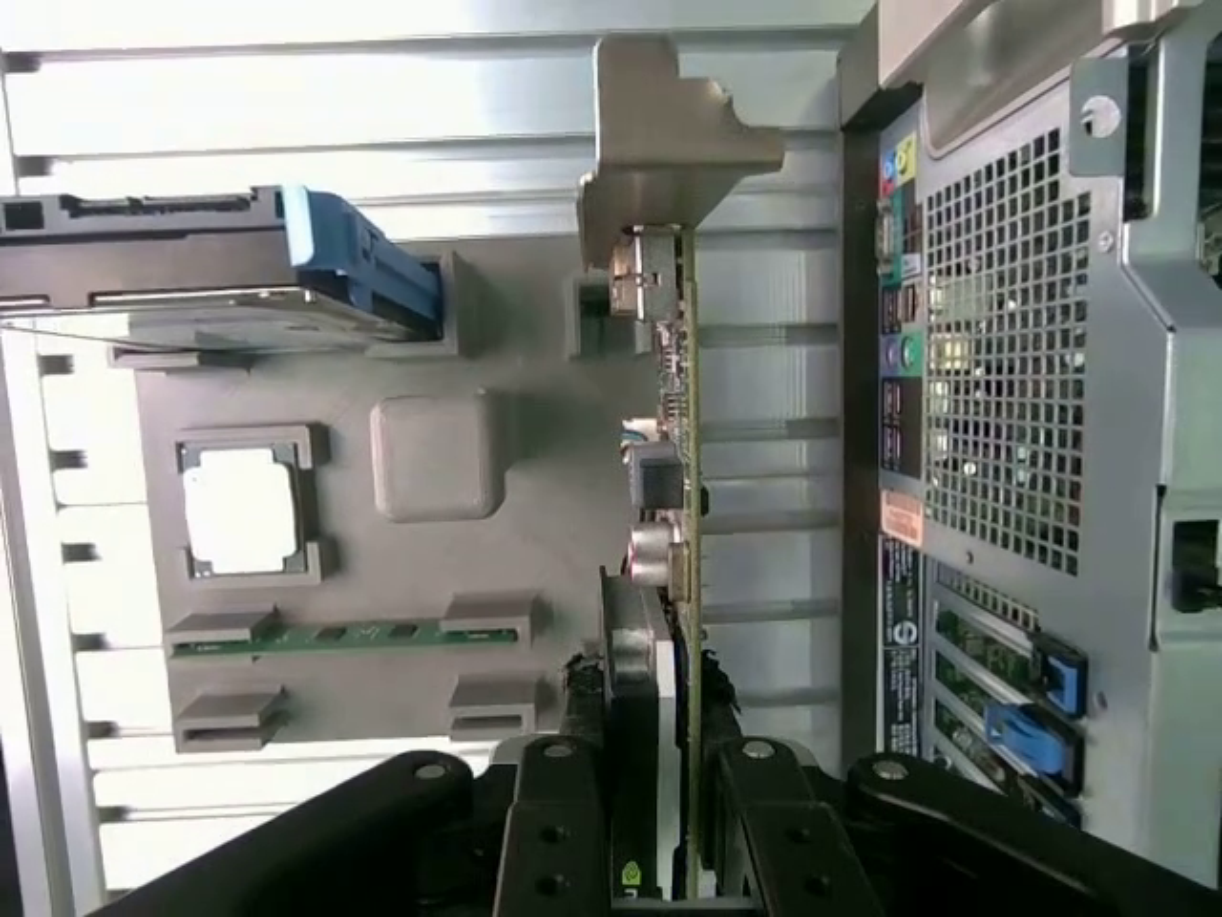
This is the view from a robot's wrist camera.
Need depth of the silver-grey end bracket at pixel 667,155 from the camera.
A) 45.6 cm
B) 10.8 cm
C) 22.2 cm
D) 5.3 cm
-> B)
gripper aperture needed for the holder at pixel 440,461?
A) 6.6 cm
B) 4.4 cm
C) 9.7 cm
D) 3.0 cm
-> D)
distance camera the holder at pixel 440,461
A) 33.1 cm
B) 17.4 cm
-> B)
